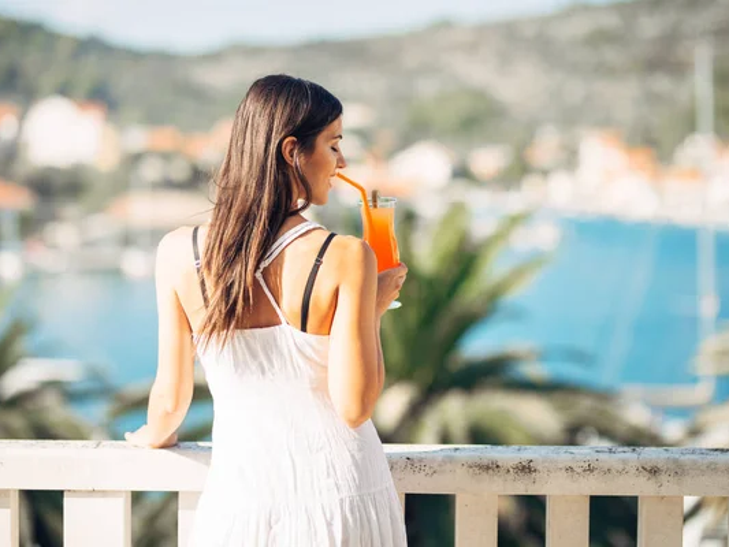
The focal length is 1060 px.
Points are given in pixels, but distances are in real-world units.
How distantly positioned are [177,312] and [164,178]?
20.3 m

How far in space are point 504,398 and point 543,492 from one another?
20.5ft

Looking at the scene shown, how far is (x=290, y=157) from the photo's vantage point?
1.35 metres

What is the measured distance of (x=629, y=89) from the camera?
20511mm

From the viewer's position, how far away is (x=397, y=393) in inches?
299

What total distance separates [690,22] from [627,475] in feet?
68.3

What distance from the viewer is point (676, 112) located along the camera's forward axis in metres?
20.2

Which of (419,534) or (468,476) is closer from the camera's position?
(468,476)

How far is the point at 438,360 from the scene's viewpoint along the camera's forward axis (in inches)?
309

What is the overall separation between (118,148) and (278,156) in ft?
68.4

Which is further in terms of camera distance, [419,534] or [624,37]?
[624,37]

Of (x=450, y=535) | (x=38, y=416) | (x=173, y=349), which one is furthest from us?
(x=38, y=416)

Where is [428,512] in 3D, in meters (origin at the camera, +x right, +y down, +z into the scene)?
(0.42, 1.55, 6.90)

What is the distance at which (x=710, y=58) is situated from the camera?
66.6ft

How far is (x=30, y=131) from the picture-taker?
2153 cm

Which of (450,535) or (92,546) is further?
(450,535)

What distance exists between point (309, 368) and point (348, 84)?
20.6m

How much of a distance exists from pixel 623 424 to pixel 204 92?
15529 mm

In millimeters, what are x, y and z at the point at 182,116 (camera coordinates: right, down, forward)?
(-3713, -3197, 21668)

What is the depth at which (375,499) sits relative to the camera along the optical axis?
1395 millimetres

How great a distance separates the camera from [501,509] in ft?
23.1

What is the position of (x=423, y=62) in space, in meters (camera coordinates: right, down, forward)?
(1.20, -4.31, 21.63)

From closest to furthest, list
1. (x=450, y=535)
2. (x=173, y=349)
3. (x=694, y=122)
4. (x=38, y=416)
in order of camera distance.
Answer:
1. (x=173, y=349)
2. (x=450, y=535)
3. (x=38, y=416)
4. (x=694, y=122)
